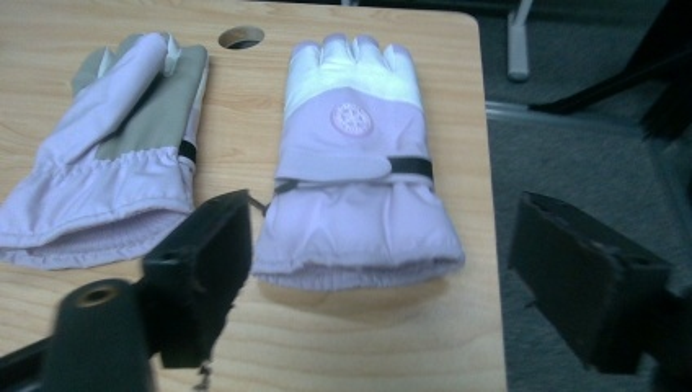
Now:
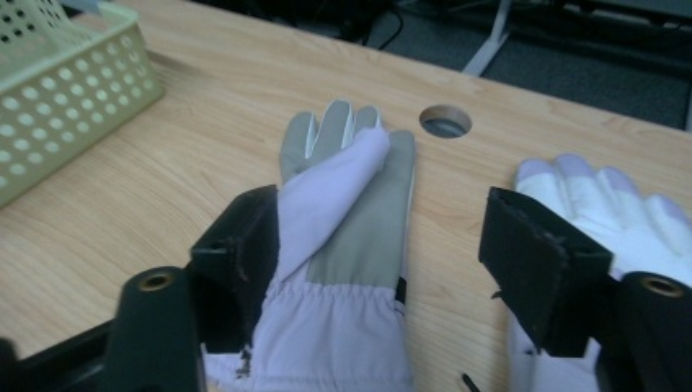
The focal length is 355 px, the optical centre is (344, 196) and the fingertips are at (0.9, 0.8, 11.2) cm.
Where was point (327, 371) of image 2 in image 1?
[106, 207]
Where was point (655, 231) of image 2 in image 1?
[381, 61]
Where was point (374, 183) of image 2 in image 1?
[163, 83]
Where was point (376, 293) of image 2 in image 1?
[158, 151]
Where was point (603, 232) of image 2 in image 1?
[338, 68]
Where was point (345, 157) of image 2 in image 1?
[122, 62]
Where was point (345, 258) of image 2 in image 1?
[132, 136]
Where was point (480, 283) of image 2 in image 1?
[266, 138]
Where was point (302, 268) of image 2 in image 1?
[90, 152]
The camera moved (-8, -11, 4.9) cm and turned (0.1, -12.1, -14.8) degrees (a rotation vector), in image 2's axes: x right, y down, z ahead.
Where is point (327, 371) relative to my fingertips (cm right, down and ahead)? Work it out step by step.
Same point in image 1: (106, 207)
Lens distortion: small
Corrected for the turn = (106, 207) rotated by (-0.1, 12.1, 14.8) degrees = (206, 161)
Disparity in y = 161 − 371 = -210 px
Pixels from centre = 161 − 196 = -35 px
Depth = (focal length × move down − pixels from centre × move ahead) ÷ disparity = (355 × (-11) − (-35) × 4.9) ÷ (-210) = (-3905 − (-171.5)) ÷ (-210) = -3733.5 ÷ (-210) = 17.8 cm
Right of the camera = (x − centre x) × depth ÷ focal length = (327 − 344) × 17.8 ÷ 355 = -0.9 cm
Down from the camera = (y − centre y) × depth ÷ focal length = (371 − 196) × 17.8 ÷ 355 = 8.8 cm
From the fingertips = (right, down, depth) − fingertips = (-0.9, 8.8, 17.8) − (0.9, 0.8, 11.2) = (-1.8, 8.0, 6.6) cm
Would the fingertips close on that exact spot? no
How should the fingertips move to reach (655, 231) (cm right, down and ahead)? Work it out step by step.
Same point in image 1: (381, 61)
Lens distortion: small
Corrected for the turn = (381, 61) rotated by (-0.1, 12.1, 14.8) degrees = (495, 79)
Disparity in x = 495 − 655 = -160 px
Pixels from centre = 495 − 344 = 151 px
Depth = (focal length × move right − pixels from centre × move ahead) ÷ disparity = (355 × (-8) − 151 × 4.9) ÷ (-160) = (-2840 − 739.9) ÷ (-160) = -3579.9 ÷ (-160) = 22.4 cm
Right of the camera ≈ 19.8 cm
Down from the camera ≈ 2.2 cm
From the fingertips = (right, down, depth) − fingertips = (19.8, 2.2, 22.4) − (0.9, 0.8, 11.2) = (18.9, 1.4, 11.2) cm
Would the fingertips close on that exact spot? no
